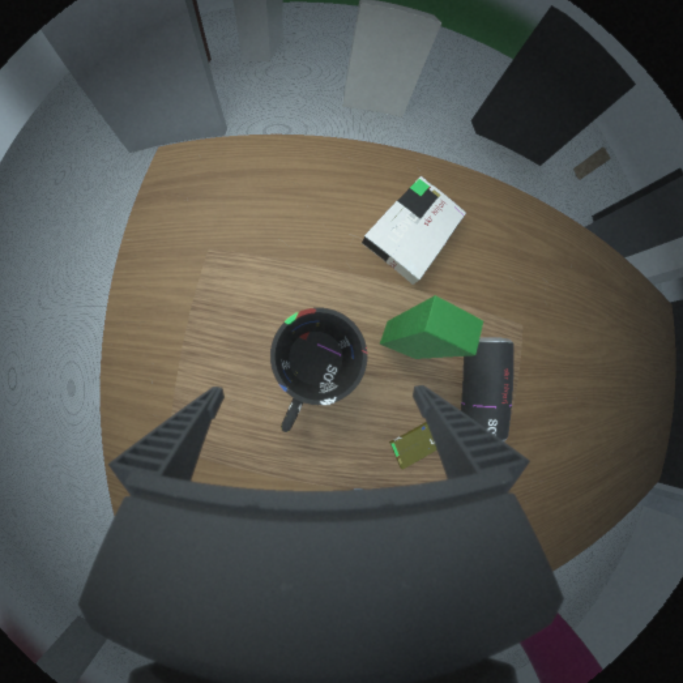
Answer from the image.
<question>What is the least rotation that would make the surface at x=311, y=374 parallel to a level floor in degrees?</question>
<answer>0 deg</answer>
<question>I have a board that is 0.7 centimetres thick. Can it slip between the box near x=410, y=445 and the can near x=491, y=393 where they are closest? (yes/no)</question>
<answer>Yes</answer>
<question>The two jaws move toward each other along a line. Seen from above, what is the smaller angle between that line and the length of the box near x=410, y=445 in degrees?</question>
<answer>24 deg</answer>
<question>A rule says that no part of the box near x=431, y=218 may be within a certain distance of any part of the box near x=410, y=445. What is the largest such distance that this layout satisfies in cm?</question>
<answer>16.7 centimetres</answer>
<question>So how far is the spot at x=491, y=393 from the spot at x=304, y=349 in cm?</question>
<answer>21.8 centimetres</answer>
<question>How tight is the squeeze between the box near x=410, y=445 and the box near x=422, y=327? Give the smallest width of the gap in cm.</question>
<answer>7.8 centimetres</answer>
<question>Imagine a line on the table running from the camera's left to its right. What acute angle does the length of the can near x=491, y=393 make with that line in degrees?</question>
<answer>88 deg</answer>
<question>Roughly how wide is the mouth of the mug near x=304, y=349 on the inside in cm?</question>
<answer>7.5 centimetres</answer>
